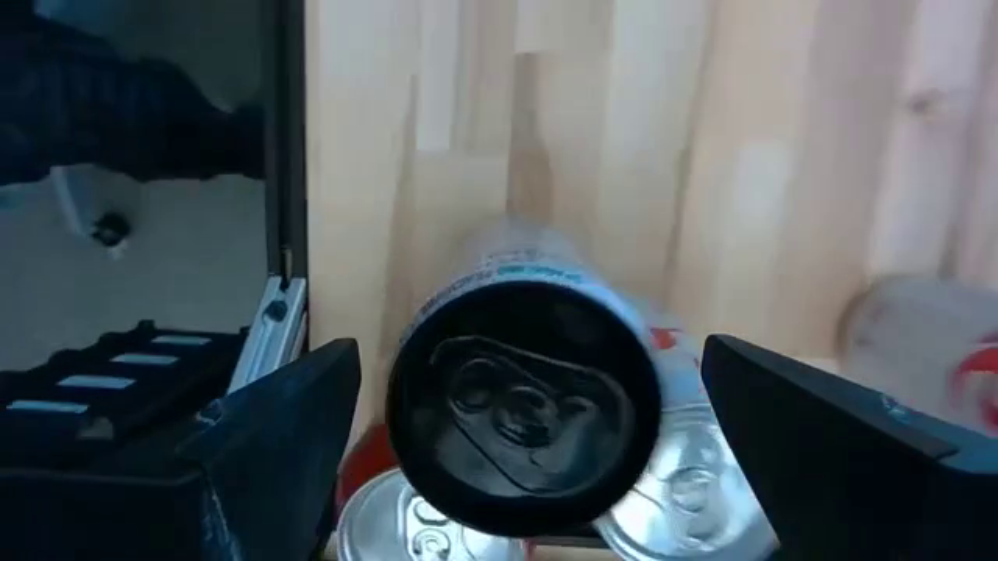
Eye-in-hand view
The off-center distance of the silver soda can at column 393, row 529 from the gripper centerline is 4 cm left.
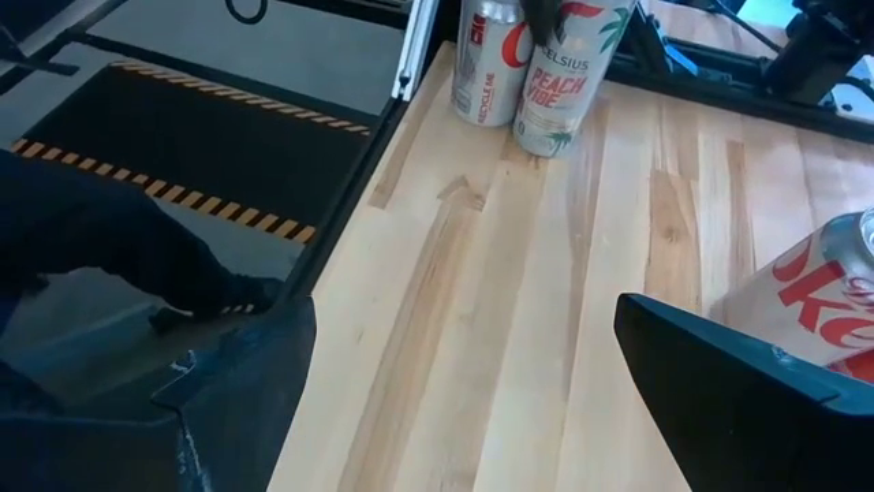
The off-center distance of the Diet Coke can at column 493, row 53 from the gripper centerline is 4 cm right.
